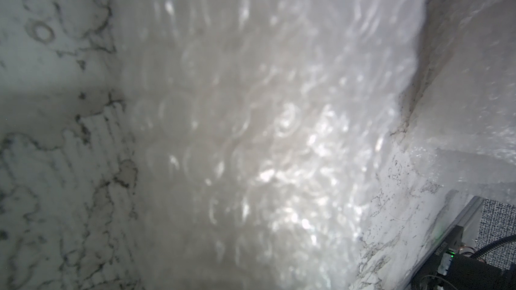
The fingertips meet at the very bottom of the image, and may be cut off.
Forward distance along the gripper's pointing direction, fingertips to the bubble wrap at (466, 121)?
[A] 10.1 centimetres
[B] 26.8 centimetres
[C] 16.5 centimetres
A
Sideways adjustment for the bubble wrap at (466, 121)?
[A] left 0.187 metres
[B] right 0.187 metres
B
